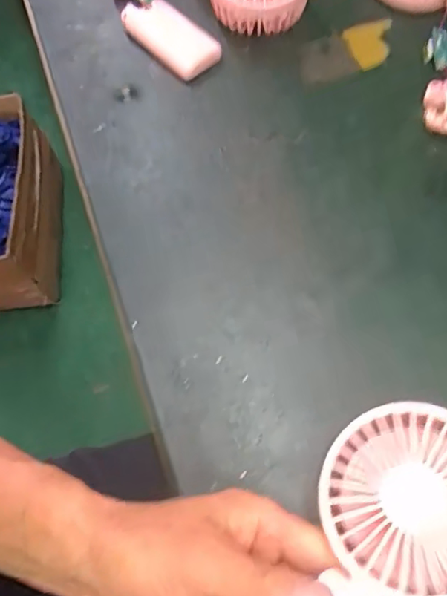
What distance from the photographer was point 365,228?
1.361 ft

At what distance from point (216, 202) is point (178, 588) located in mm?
258

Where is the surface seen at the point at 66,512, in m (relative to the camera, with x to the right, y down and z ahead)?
(-0.082, 0.111, 0.311)

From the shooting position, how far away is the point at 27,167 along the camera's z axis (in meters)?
1.089

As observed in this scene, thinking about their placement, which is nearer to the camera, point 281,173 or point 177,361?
point 177,361

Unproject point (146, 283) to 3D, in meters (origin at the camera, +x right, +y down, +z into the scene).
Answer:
(-0.055, -0.012, 0.414)

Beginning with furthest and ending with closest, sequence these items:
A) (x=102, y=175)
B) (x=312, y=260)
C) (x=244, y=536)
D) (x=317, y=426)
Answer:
1. (x=102, y=175)
2. (x=312, y=260)
3. (x=317, y=426)
4. (x=244, y=536)

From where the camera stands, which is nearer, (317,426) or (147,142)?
(317,426)

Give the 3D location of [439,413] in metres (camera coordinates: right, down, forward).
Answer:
(0.109, 0.057, 0.286)

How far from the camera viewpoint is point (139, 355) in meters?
0.391

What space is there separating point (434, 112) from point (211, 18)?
0.742ft

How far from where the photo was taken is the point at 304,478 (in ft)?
1.196

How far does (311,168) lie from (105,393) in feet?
2.840

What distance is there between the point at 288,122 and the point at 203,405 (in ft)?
0.758

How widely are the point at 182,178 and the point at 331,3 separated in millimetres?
235

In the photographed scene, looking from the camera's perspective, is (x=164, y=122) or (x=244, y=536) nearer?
(x=244, y=536)

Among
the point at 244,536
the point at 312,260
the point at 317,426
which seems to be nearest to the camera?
the point at 244,536

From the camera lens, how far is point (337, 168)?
0.429 meters

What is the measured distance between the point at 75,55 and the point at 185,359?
29.2cm

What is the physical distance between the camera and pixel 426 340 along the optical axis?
0.383 meters

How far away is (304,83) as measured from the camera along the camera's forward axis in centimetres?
45.8

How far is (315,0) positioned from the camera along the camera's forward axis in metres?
0.500

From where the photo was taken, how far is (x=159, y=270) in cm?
41.7
